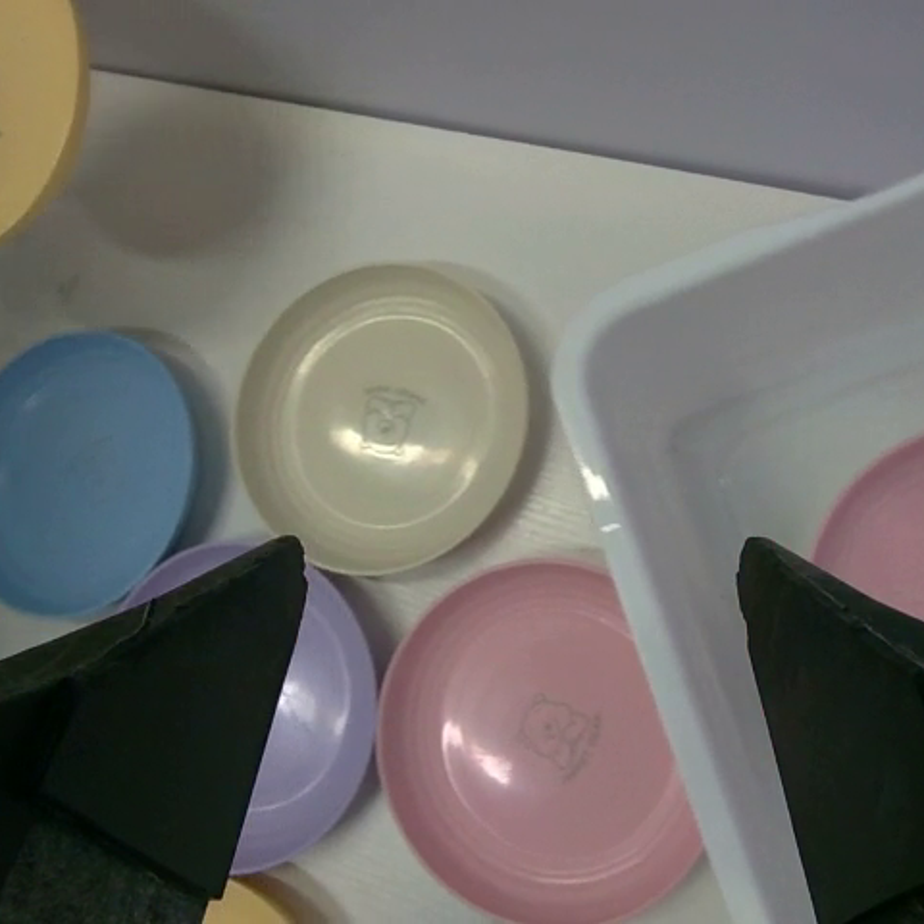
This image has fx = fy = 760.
- Given a maximum fingertip travel of 20 cm, is the pink plate seen at <526, 765> out of reach of the gripper? (yes/no)
= Yes.
- in this photo, which way does the plastic bin seen at <742, 376> have to slide to end up at the pink plate seen at <526, 765>: right or left?
= left
- Can you tell if the purple plate seen at <318, 751> is to the right of your hand? (yes/no)
= No.
